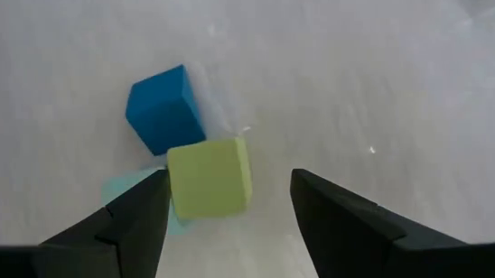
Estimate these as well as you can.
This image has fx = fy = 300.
The correct sideways move for the gripper to avoid the blue cube at pixel 162,109 is to the right.
Best lateral move for the gripper to line up with the yellow-green cube at pixel 209,178: left.
The vertical direction in the image that takes the gripper away from the blue cube at pixel 162,109 is down.
Vertical direction of the yellow-green cube at pixel 209,178 from the blue cube at pixel 162,109 in the frame: down
